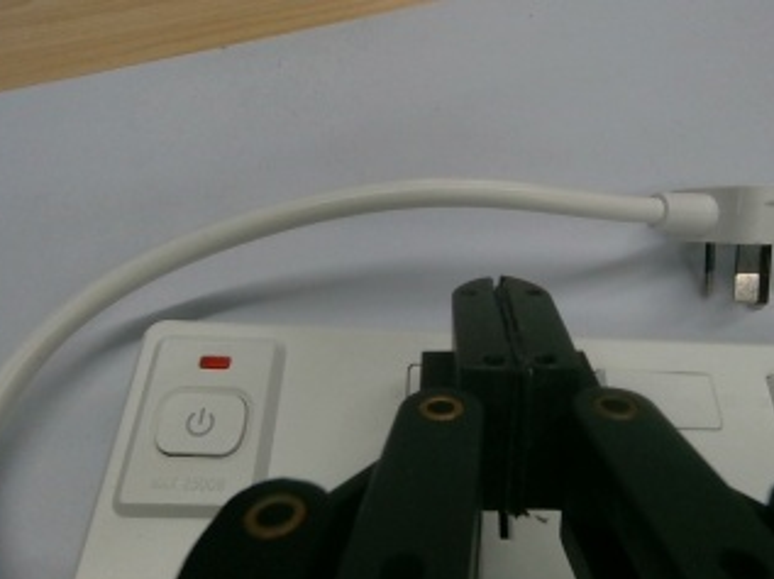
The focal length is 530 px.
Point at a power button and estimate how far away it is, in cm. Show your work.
Location: (203, 418)
Edge pixels: (159, 422), (245, 422)
Size in the image = 245 - 159 = 86 px
Real size ≈ 1.8 cm
Depth = focal length × real size / size in the image = 530 × 1.8 / 86 = 11.1 cm
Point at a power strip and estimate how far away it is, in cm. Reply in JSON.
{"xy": [260, 401], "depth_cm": 11.5}
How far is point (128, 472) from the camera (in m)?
0.106
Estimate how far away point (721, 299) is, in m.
0.169
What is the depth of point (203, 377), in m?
0.117
